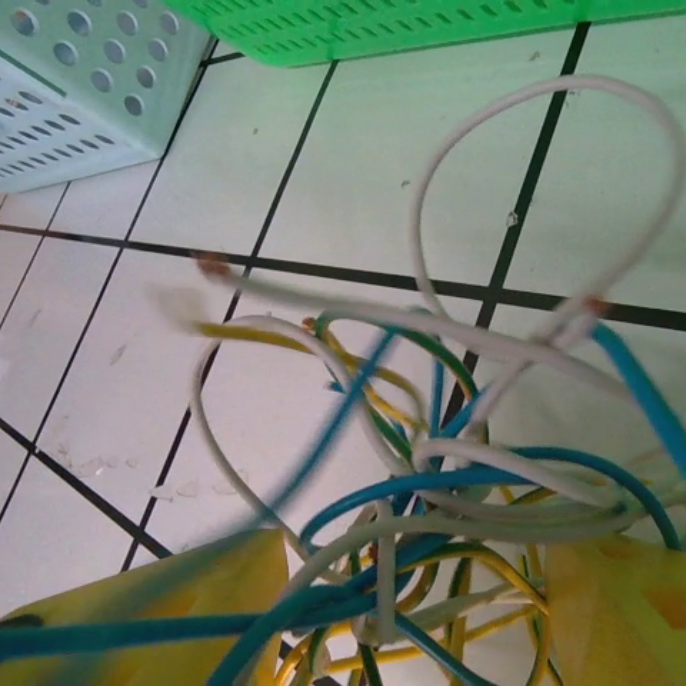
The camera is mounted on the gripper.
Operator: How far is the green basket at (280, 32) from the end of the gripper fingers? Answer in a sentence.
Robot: Measured at the fingertips, my distance to the green basket at (280, 32) is 17.6 cm.
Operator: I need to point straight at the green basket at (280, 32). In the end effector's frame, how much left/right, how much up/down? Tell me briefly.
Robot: The gripper should go 4.4 cm left and 8.4 cm up.
